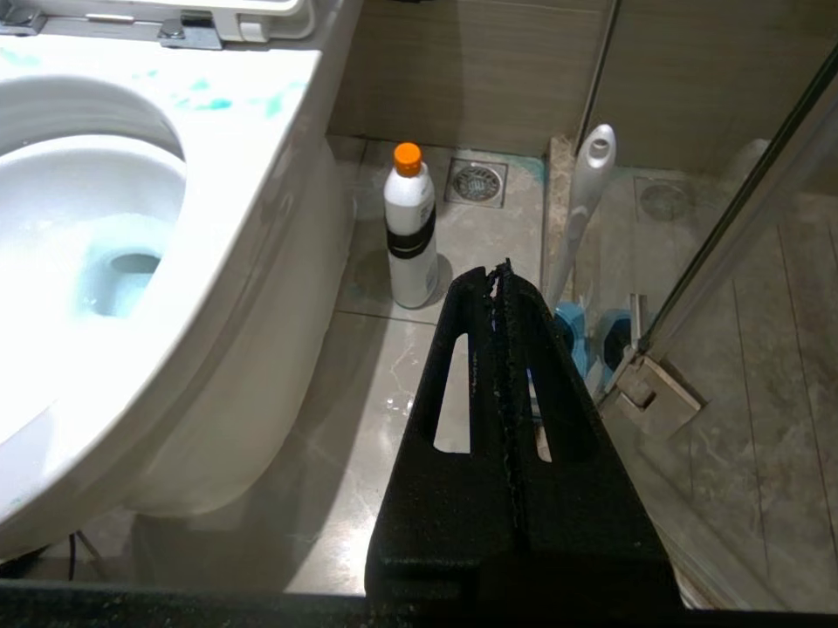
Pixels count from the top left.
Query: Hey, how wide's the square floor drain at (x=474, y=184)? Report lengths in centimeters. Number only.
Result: 10.1
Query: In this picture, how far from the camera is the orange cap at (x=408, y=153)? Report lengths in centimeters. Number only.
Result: 64.0
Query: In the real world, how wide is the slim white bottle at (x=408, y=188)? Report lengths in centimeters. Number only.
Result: 6.1
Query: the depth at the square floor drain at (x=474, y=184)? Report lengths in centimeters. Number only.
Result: 99.0
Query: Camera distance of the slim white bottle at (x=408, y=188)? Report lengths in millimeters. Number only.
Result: 657
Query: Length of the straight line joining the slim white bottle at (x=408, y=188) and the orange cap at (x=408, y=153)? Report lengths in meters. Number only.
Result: 0.040
